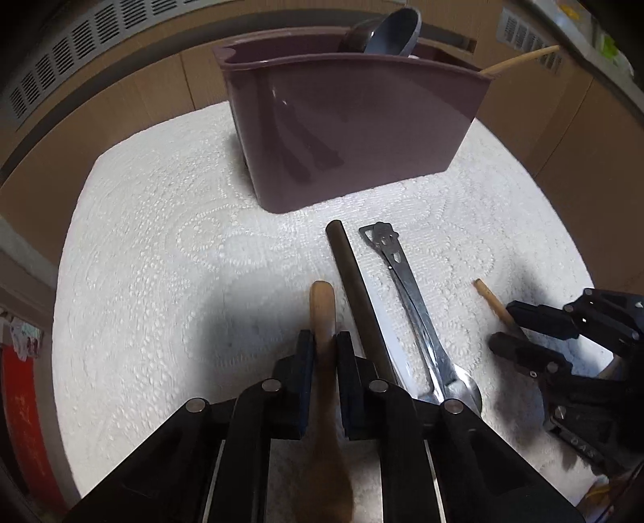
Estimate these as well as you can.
1. Length of the straight line joining the point at (308, 303) and the point at (366, 286)? (Unit: metres)
0.035 m
2. How far does the point at (469, 328) sit from the point at (364, 264)? (Unit: metres)
0.079 m
3. Distance from the point at (197, 220) to the point at (509, 351)? (Unit: metres)
0.223 m
4. Depth check: which is nearer the camera, the point at (197, 220) or the point at (509, 351)?
The point at (509, 351)
5. Looking at this photo, what's the depth of the point at (469, 328)? (Unit: metres)
0.132 m
6. Could you estimate how far the point at (364, 264) is from the camera? (Unit: metres)
0.148 m
7. the depth at the point at (308, 303)? (Unit: metres)
0.136 m
